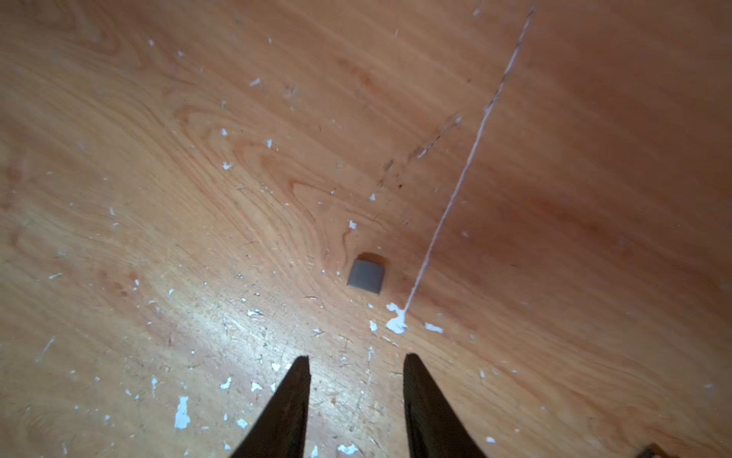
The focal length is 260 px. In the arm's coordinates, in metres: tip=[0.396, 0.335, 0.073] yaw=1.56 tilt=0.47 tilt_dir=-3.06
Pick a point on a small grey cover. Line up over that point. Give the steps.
Small grey cover: at (366, 277)
Where the gripper would land: (365, 317)
Gap right in the image ≈ 0.001 m
Gap up in the image ≈ 0.022 m
Image right, in the arm's axes = (cos(yaw), sin(yaw)) = (cos(1.56), sin(1.56)) = (0.011, 1.000)
Image up, in the arm's axes = (-sin(yaw), cos(yaw)) = (-1.000, 0.011)
Move = gap right * image right + gap up * image up = 0.001 * (0.011, 1.000) + 0.022 * (-1.000, 0.011) = (-0.022, 0.001) m
Target = tip + move = (0.396, 0.335) + (-0.022, 0.001) = (0.374, 0.336) m
Length of the move = sqrt((-0.022)^2 + 0.001^2) = 0.022 m
Lined up before moving (within 0.02 m)? 0.022 >= 0.02, so no
